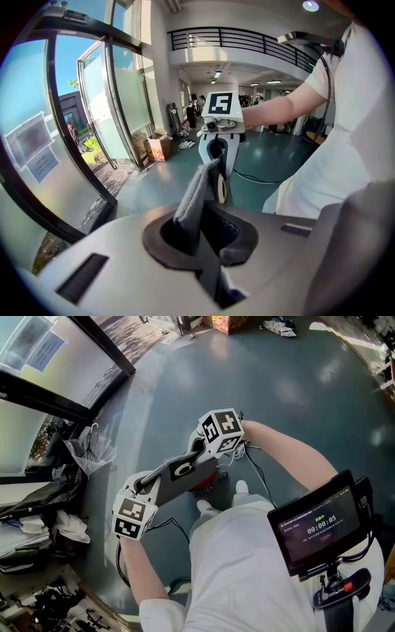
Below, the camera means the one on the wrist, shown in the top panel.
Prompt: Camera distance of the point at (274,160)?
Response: 6.1 ft.

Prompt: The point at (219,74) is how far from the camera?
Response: 11.2 ft.

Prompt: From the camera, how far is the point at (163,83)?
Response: 6.5 ft.

